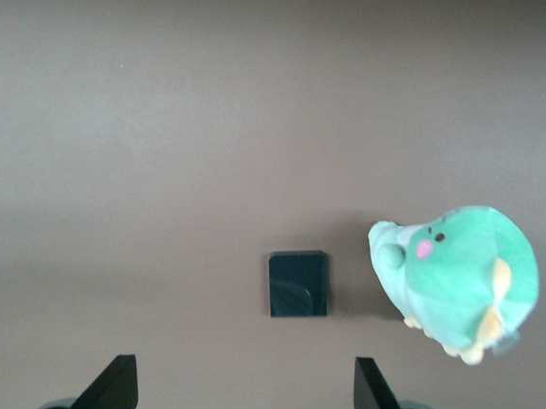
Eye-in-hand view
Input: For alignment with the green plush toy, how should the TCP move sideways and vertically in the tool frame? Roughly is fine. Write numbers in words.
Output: Sixteen centimetres to the right, one centimetre up.
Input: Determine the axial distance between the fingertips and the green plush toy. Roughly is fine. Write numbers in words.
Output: Thirteen centimetres.
